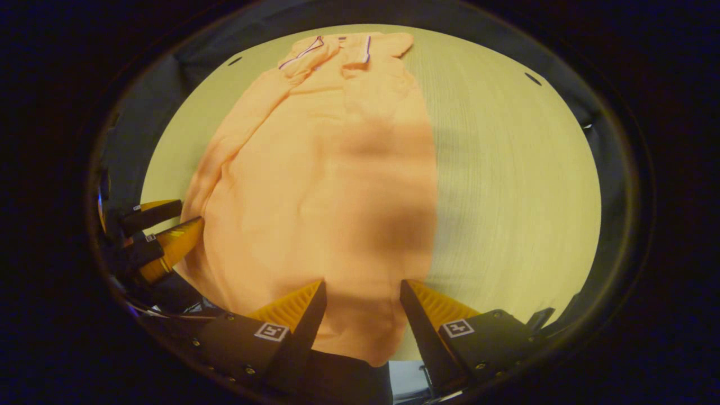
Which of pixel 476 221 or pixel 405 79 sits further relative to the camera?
pixel 405 79

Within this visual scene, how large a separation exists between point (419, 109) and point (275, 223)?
192 millimetres

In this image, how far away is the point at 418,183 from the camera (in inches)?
5.71

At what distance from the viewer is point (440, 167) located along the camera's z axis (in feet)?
0.48

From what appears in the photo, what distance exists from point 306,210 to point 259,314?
100 millimetres

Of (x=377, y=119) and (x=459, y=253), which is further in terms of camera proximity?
(x=377, y=119)

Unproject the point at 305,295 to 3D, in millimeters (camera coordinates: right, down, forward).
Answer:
(-41, 74, 115)

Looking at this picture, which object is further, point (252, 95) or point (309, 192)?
point (252, 95)

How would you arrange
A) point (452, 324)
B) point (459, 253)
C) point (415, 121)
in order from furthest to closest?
point (415, 121) > point (459, 253) > point (452, 324)

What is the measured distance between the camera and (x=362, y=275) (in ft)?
0.44

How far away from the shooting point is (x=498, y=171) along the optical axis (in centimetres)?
13.9

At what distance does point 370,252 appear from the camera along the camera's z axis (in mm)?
138

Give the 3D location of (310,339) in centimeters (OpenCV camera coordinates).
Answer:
(-3.2, 9.5, 8.1)

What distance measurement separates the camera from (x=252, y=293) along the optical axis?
0.14 meters

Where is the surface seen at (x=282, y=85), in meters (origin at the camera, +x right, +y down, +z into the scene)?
(-0.105, -0.185, 0.172)

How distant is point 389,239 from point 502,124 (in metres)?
0.21

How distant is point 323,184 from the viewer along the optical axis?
0.494 feet

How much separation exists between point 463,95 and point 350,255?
24.4cm

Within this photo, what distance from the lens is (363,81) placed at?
167 millimetres

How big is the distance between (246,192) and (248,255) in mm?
70

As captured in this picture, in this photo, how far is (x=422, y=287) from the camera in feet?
0.40

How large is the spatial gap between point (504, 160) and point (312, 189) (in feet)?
0.65

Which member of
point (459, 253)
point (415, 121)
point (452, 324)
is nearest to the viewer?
point (452, 324)
